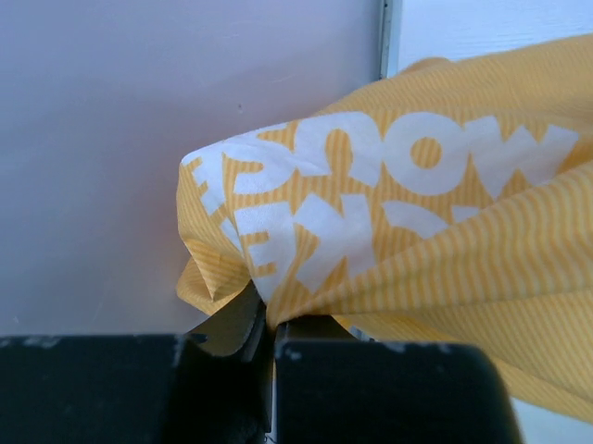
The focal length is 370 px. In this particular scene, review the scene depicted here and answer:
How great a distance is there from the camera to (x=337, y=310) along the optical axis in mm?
98

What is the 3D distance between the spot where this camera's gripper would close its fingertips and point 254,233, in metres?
0.041

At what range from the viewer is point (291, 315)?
0.090 metres

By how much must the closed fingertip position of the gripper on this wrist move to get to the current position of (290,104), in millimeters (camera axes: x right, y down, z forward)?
(2, -105, 111)

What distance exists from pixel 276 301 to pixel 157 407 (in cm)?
6.8

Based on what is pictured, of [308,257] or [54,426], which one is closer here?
[54,426]

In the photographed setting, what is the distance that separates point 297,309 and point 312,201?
0.123ft

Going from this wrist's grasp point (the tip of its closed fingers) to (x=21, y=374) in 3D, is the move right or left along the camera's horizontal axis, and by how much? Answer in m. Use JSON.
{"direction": "left", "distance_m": 0.019}

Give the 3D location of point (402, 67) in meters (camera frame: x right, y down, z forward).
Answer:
(0.105, -0.153, 0.351)

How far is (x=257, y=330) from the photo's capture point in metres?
0.080

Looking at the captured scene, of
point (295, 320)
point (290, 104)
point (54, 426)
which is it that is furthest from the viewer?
point (290, 104)

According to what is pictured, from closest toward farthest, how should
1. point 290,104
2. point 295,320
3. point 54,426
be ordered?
point 54,426 → point 295,320 → point 290,104

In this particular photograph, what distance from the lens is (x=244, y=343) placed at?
70 mm

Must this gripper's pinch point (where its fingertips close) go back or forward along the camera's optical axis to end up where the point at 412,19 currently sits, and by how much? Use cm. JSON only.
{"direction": "forward", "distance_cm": 18.5}

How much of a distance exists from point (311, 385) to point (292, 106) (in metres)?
0.252

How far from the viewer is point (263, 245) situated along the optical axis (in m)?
0.110

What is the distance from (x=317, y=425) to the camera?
29 millimetres

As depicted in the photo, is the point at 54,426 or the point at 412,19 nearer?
the point at 54,426

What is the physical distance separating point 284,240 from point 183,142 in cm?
10.4

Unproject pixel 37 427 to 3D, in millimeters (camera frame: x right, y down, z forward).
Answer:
(-21, 16, 29)

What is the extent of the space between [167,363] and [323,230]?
0.270 ft

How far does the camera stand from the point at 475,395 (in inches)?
1.19

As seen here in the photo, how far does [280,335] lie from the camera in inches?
3.09

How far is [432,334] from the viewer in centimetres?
12.4

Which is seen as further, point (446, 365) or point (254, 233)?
point (254, 233)

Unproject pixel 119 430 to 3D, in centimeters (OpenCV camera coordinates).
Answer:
(-1.4, 1.6, 2.9)

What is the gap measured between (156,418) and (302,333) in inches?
1.97
